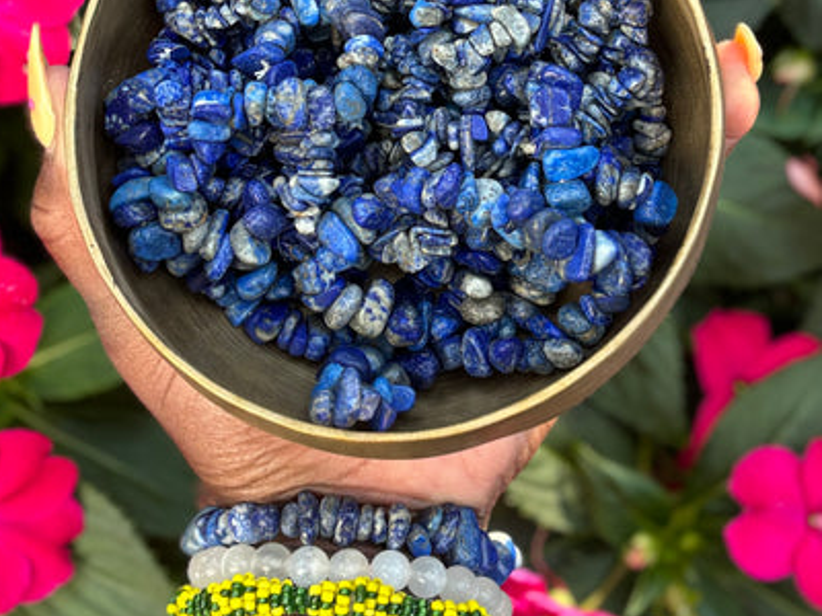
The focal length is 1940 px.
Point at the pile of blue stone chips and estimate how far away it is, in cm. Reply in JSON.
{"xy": [397, 136], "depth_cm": 39.2}
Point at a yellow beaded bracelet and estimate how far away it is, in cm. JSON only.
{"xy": [346, 614], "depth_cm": 39.6}
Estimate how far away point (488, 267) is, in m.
0.39
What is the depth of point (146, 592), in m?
0.49
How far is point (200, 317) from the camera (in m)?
0.40
